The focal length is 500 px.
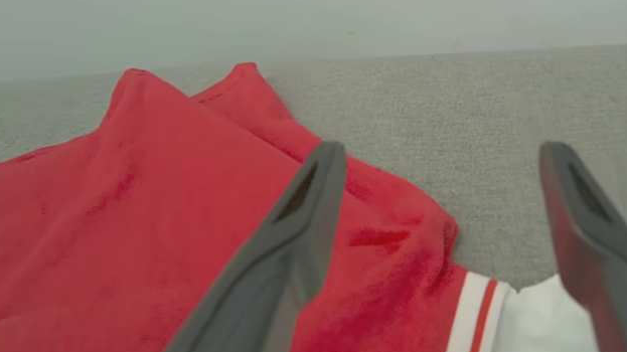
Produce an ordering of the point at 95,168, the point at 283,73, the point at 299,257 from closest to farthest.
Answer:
1. the point at 299,257
2. the point at 95,168
3. the point at 283,73

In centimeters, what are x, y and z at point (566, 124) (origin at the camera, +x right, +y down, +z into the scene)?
(15.0, -3.0, 27.1)

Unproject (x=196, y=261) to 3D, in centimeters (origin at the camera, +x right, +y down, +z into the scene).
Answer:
(-5.2, 3.9, 25.0)

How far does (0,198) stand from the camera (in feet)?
1.103

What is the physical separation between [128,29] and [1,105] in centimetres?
24.3

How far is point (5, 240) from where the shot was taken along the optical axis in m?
0.305

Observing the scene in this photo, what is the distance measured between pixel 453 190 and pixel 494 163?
31mm

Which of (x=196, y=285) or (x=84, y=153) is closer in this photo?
(x=196, y=285)

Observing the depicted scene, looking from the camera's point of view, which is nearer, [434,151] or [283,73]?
[434,151]

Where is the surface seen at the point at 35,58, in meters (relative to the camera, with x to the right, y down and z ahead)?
(-0.385, -0.169, 0.782)

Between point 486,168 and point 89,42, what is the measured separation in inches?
25.23

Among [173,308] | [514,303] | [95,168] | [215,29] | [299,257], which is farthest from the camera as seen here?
[215,29]

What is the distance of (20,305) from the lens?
0.263 meters

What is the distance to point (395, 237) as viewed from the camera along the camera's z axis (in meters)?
0.218

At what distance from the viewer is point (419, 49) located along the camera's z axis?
59.2 centimetres

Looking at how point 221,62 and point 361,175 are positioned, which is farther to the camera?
point 221,62

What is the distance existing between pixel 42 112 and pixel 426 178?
34.3cm

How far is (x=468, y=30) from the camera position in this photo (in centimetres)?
55.6

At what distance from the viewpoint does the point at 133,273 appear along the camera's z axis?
256 millimetres

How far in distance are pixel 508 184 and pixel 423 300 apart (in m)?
0.089

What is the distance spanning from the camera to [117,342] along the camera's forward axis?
0.721 ft

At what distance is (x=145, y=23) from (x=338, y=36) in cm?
25.4

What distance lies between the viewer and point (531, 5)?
0.511m
